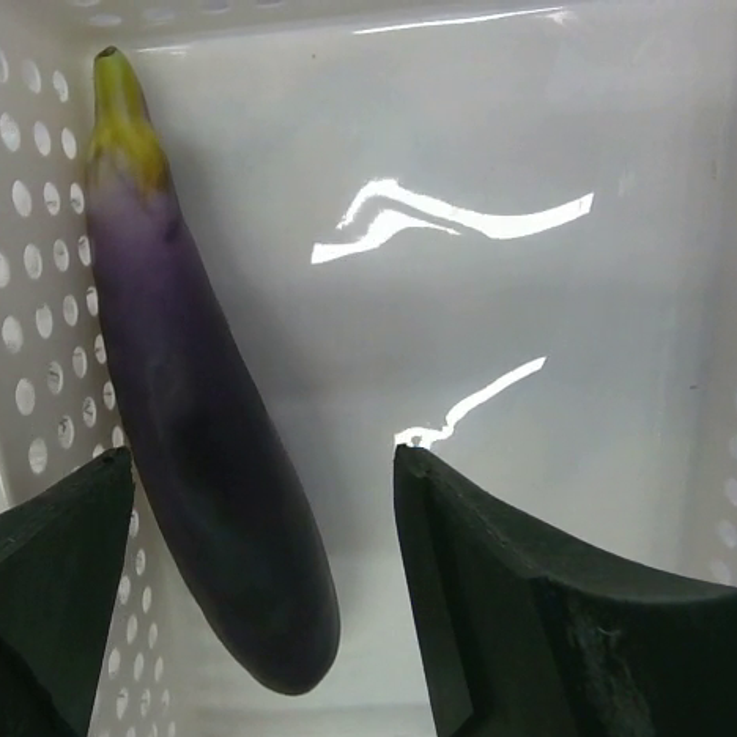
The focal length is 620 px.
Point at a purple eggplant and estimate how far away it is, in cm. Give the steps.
Position in the image: (219, 481)
Edges: (88, 155), (305, 690)
Apparent size = √((305 − 88)² + (690 − 155)²) = 577 px
Actual size ≈ 17.7 cm
Depth = focal length × actual size / apparent size = 620 × 17.7 / 577 = 19.0 cm
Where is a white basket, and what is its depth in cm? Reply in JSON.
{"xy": [476, 219], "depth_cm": 19.4}
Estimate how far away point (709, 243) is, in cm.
18.7
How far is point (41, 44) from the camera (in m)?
0.159
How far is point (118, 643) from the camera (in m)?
0.192
